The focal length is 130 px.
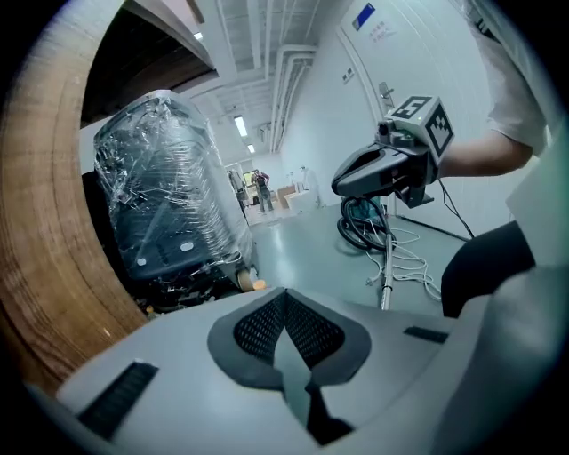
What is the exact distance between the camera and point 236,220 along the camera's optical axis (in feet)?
2.328

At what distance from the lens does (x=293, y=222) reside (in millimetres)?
1783

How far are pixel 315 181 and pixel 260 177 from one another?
79.73 inches

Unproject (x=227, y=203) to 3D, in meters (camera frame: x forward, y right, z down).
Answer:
(0.636, -0.285, -0.110)

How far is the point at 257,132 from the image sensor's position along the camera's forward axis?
3.932 m

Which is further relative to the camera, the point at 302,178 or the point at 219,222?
the point at 302,178

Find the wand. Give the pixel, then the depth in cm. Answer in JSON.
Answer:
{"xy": [387, 276], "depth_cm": 48.9}

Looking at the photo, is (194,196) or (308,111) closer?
(194,196)

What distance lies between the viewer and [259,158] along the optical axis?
4.831 meters

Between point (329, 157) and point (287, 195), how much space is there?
2.164 meters

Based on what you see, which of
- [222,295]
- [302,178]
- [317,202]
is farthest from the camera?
[302,178]

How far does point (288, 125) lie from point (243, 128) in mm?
1328

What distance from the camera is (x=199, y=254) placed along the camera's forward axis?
48.8 cm

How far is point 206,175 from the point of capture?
498mm

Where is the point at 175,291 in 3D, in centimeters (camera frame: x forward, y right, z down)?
(48.3, -50.2, 30.7)

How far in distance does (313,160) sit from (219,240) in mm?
2746

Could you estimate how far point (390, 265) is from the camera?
0.533 m

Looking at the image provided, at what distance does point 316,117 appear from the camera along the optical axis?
1.871m
